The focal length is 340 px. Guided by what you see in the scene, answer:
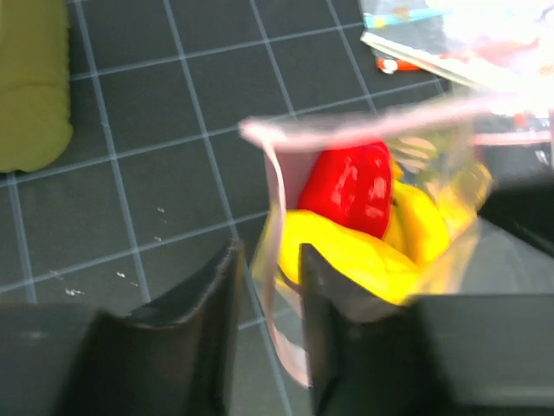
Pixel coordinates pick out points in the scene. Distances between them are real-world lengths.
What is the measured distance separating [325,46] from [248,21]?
0.350 feet

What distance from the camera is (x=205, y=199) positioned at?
377 mm

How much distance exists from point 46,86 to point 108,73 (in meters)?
0.11

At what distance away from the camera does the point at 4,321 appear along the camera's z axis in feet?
0.11

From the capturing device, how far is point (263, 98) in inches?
16.35

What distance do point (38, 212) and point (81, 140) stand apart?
0.09 meters

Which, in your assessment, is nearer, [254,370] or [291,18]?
[254,370]

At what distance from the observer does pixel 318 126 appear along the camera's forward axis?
0.41m

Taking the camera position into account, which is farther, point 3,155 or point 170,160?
point 170,160

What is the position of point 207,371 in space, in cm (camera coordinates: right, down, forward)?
(-1.3, 3.1, 6.4)

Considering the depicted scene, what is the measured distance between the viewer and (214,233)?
36.9cm

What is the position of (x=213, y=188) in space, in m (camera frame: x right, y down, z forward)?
(-0.072, -0.024, 0.381)

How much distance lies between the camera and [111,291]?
34.1cm

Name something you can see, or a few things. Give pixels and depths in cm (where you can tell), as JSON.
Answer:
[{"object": "red fruit", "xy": [351, 185], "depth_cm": 23.7}, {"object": "zipper", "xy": [279, 198]}]

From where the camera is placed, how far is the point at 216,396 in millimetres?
75

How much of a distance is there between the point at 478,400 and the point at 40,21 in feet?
1.28

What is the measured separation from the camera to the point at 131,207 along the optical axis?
14.33 inches

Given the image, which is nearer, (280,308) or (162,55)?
(280,308)
